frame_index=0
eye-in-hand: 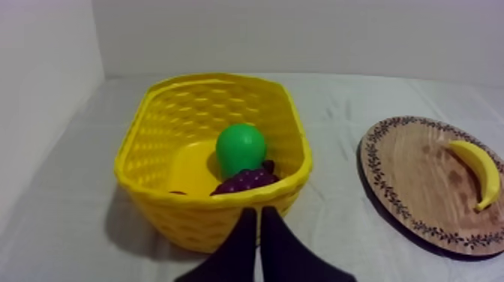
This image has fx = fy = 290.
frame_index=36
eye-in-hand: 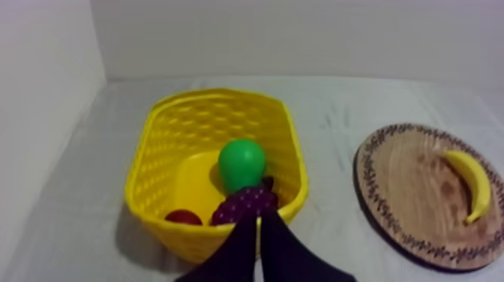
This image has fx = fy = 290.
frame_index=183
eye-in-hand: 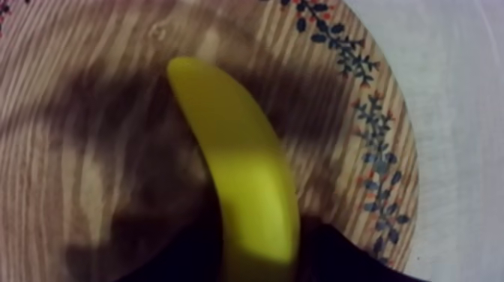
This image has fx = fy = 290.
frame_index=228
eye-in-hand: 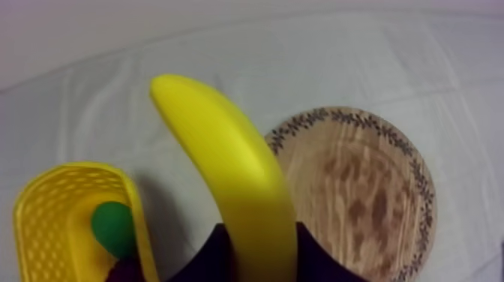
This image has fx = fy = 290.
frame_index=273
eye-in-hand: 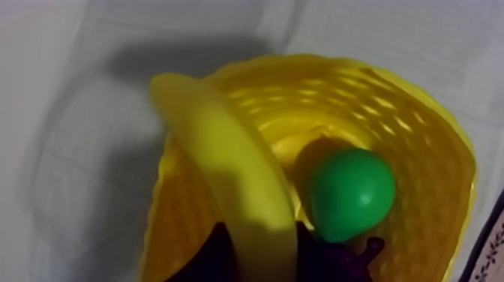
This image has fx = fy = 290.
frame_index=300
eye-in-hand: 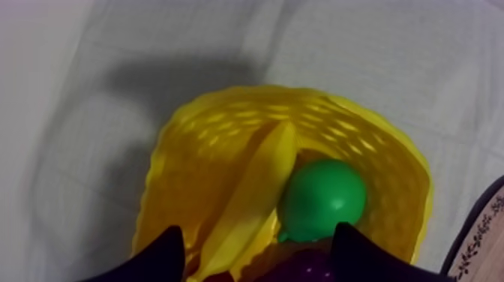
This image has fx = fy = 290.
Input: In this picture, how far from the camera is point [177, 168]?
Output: 0.219m
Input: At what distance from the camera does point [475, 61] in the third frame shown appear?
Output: 0.172m
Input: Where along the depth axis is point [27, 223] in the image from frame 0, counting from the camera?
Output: 0.322m
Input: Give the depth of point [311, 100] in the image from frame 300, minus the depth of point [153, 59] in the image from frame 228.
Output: -0.330m
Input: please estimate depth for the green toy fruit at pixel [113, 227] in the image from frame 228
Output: 0.344m
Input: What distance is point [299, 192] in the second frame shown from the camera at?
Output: 0.281m
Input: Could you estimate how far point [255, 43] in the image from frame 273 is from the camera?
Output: 0.275m
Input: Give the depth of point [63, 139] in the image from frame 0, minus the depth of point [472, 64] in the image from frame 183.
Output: 0.314m
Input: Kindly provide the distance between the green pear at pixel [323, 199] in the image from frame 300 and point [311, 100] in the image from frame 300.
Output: 0.082m
